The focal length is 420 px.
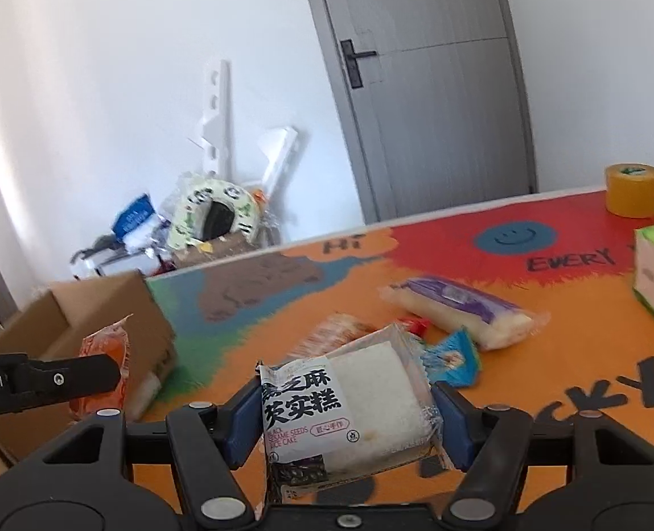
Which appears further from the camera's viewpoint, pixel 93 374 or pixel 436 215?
pixel 436 215

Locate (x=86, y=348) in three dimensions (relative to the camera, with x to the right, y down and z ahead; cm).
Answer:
(-12.7, 4.2, 19.6)

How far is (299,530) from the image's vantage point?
0.170 ft

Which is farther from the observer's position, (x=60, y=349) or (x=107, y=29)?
(x=107, y=29)

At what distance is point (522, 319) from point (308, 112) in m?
1.76

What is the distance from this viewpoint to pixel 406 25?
5.424 feet

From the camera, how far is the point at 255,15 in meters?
1.69

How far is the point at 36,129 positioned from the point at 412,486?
2663 millimetres

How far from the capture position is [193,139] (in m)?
1.95

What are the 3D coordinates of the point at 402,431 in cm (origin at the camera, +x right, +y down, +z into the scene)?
(2.1, 4.7, 11.2)

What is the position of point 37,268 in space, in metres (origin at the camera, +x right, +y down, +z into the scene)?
(-1.938, -0.007, 2.374)

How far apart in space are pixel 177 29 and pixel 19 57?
1109 mm

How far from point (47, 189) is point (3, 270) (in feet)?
2.34

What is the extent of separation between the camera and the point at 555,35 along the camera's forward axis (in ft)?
3.95

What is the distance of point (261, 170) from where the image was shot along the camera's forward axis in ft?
6.49

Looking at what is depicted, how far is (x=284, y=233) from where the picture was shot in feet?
6.95

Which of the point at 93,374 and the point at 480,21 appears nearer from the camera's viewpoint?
the point at 93,374

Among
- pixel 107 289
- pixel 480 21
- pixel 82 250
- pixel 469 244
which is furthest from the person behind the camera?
pixel 82 250

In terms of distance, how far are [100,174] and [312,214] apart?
1.20 m

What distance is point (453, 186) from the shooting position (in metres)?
1.94

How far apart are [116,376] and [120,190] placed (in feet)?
7.25

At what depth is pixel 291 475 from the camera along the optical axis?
107 millimetres

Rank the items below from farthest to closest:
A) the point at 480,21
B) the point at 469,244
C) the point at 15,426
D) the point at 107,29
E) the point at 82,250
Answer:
1. the point at 82,250
2. the point at 107,29
3. the point at 480,21
4. the point at 469,244
5. the point at 15,426
